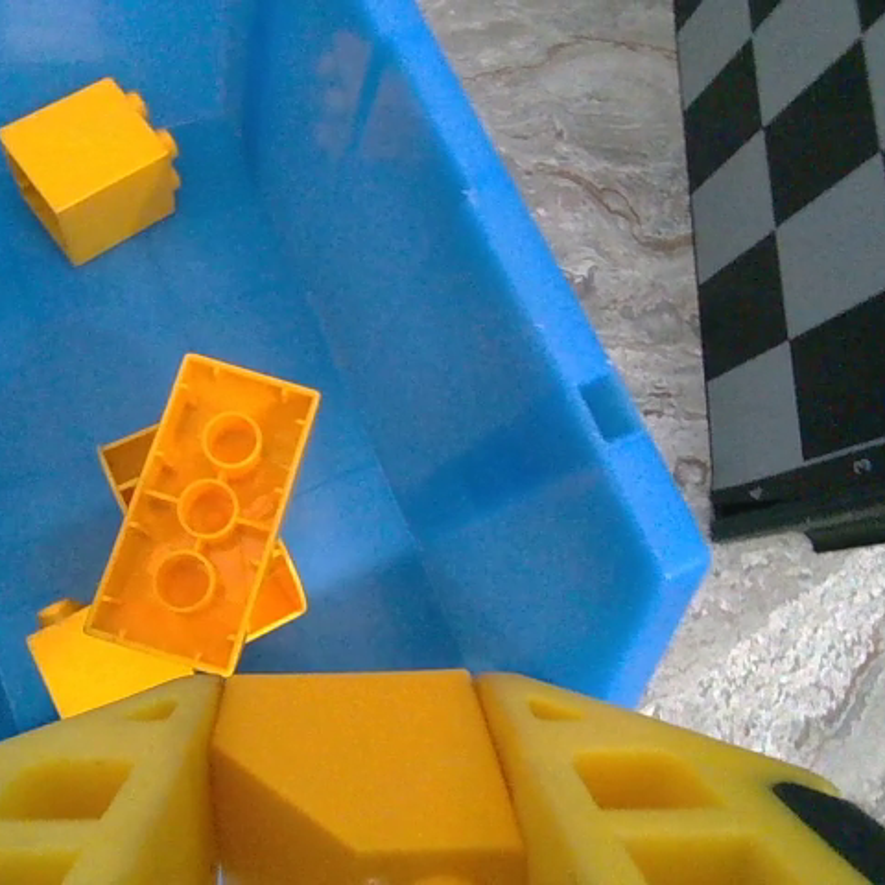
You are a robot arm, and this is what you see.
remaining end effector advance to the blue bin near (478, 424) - 8 cm
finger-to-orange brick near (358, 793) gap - 2 cm
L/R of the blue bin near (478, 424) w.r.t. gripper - Right
